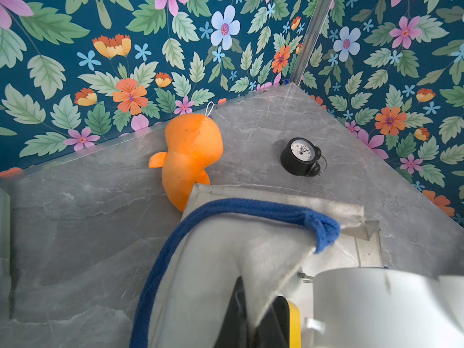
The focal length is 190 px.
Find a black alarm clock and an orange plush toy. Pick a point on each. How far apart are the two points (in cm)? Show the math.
Black alarm clock: pixel (300, 155), depth ≈ 47.8 cm
Orange plush toy: pixel (194, 138), depth ≈ 38.5 cm
Difference in the image plane ≈ 23.4 cm
Depth difference = 47.8 - 38.5 = 9.3 cm
Straight-line distance = √(difference in the image plane² + depth difference²) = √(23.4² + 9.3²) = 25.2 cm
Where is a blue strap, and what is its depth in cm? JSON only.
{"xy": [284, 213], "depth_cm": 11.2}
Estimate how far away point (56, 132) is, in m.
0.383
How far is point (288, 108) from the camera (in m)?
0.649
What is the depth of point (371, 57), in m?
0.552
